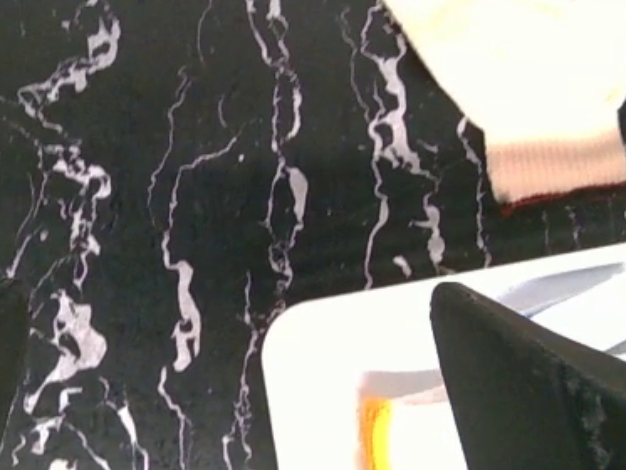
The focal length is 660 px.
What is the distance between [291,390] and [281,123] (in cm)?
15.0

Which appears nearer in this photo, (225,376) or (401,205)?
(225,376)

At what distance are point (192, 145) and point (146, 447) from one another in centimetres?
14.9

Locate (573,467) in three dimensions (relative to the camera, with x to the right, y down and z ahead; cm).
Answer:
(3.5, 3.1, 9.4)

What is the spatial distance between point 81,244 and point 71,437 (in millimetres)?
92

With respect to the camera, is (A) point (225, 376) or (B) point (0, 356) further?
(A) point (225, 376)

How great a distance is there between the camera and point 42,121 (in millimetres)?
317

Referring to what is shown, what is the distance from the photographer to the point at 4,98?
315 mm

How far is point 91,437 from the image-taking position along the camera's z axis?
0.999 feet

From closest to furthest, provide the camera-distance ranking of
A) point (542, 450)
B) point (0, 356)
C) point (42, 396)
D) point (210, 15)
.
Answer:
point (542, 450) → point (0, 356) → point (42, 396) → point (210, 15)

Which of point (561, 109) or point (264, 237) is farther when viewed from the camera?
point (561, 109)

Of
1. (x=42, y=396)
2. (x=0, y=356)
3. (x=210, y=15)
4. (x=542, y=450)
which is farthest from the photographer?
(x=210, y=15)

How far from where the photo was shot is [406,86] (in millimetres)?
351

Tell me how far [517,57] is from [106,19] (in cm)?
21.5

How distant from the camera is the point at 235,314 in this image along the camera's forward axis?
1.058 feet

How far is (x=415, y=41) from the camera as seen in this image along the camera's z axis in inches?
13.70

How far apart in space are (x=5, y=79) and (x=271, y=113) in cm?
13.7

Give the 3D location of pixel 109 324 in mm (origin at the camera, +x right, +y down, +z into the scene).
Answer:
(-99, 44, 312)

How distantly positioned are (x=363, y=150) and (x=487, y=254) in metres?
0.082

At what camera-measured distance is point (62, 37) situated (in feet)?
1.063

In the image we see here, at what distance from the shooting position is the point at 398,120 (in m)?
0.348

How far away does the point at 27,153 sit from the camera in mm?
314

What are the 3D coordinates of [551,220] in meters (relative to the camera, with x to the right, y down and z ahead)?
(0.121, -0.008, 0.354)
